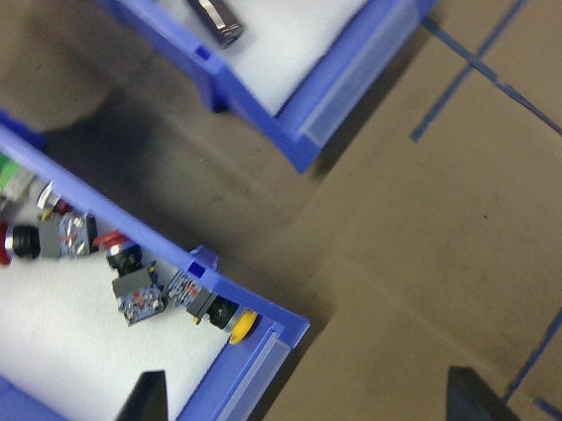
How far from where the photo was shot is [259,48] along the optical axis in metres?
0.406

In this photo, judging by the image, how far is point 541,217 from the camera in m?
0.454

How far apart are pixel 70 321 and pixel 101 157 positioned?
5.92 inches

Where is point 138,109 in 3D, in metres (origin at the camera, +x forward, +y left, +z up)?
(0.429, 0.134, 0.095)

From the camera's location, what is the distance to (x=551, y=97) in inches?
17.75

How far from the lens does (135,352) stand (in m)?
0.394

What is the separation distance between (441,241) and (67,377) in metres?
0.363

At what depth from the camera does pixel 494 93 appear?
44.9 cm

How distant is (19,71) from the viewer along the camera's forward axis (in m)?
0.426

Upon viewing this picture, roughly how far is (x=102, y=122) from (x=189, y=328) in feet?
0.682

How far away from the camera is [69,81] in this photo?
0.427m

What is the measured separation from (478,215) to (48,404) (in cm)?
42.9

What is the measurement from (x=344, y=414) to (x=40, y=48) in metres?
0.450

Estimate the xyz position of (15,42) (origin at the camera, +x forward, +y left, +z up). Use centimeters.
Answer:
(42.6, 25.0, 15.8)

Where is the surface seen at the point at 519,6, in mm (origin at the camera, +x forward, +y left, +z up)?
(452, -234, 200)

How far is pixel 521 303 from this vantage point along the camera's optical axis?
0.453 meters

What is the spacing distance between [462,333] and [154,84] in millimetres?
381

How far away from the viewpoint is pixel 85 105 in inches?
16.83
